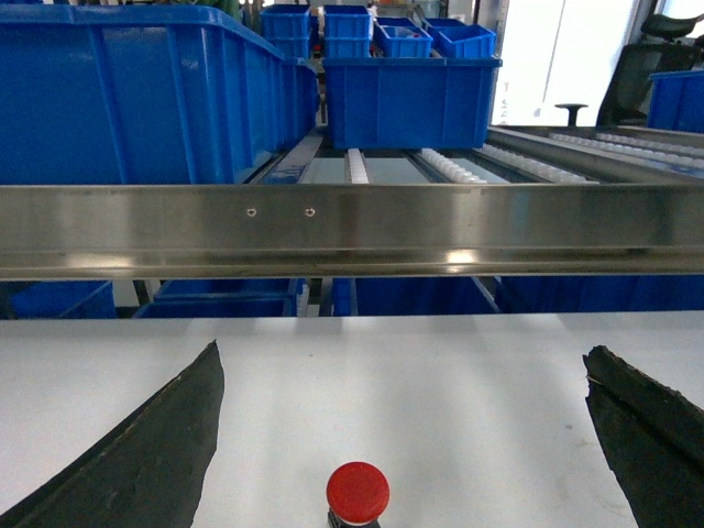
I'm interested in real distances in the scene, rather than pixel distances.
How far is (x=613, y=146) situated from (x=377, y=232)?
884 millimetres

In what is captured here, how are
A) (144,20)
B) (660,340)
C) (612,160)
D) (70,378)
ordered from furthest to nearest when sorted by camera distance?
(612,160), (660,340), (70,378), (144,20)

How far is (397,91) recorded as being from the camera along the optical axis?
85.6 cm

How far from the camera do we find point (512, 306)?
1077 millimetres

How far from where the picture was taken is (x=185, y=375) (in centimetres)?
8.8

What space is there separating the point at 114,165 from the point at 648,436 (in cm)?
44.6

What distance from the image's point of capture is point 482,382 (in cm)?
44.4

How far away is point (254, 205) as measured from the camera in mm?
417

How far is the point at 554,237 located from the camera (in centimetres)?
45.0

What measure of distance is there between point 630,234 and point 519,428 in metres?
0.23

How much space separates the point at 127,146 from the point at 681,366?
593 millimetres

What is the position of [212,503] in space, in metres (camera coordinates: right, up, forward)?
(-0.109, -0.168, 0.326)

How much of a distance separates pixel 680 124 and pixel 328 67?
979 mm

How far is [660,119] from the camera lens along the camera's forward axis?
1.25 m

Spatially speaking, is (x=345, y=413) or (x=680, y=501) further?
(x=345, y=413)

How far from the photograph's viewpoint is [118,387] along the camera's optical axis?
429 mm

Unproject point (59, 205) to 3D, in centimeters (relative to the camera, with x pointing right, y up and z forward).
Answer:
(-27.7, 6.4, 40.7)

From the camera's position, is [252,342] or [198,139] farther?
[252,342]

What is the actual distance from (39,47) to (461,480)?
486 mm

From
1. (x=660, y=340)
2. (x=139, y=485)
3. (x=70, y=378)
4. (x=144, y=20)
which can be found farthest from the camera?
(x=660, y=340)

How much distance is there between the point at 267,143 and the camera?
27.62 inches

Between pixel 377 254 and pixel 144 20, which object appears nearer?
pixel 144 20

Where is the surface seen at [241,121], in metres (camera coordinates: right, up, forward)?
(-0.138, 0.176, 0.510)
